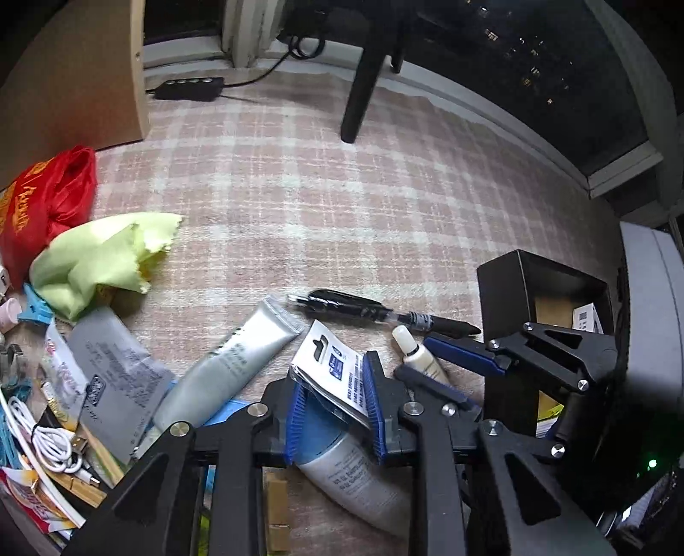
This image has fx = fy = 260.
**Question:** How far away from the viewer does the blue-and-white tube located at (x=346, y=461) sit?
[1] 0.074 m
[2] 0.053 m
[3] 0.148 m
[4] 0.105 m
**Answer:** [4]

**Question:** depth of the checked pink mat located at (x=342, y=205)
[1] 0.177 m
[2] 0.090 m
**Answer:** [1]

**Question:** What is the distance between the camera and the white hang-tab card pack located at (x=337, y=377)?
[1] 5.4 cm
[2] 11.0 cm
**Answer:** [2]

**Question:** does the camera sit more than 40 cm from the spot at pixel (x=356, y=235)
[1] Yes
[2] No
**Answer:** [2]

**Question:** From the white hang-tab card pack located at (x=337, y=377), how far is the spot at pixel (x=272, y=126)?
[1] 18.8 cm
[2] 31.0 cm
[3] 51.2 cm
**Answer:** [1]

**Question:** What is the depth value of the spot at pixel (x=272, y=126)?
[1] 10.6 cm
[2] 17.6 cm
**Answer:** [2]

